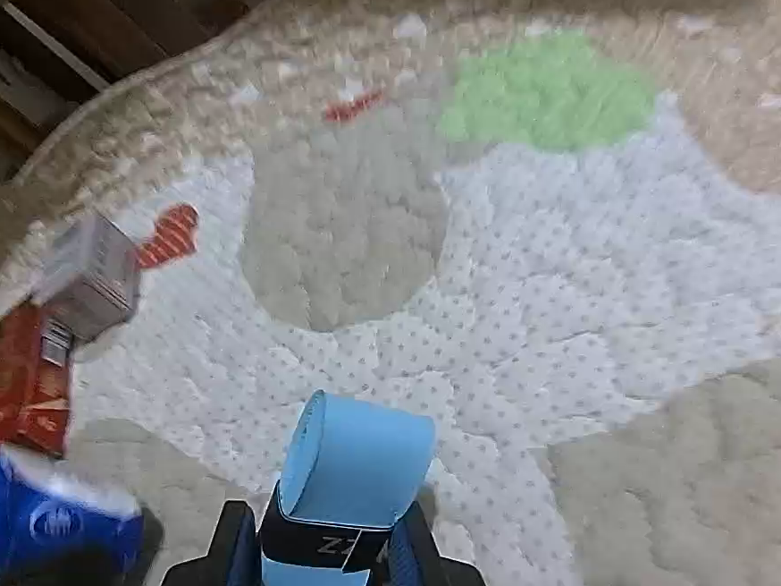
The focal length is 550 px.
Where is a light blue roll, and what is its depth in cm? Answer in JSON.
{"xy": [358, 461], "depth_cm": 10.5}
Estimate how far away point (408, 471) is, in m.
0.11
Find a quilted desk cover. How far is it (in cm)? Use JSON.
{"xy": [701, 287], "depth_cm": 12.4}
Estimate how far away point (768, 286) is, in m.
0.11
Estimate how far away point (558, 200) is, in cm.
15.8
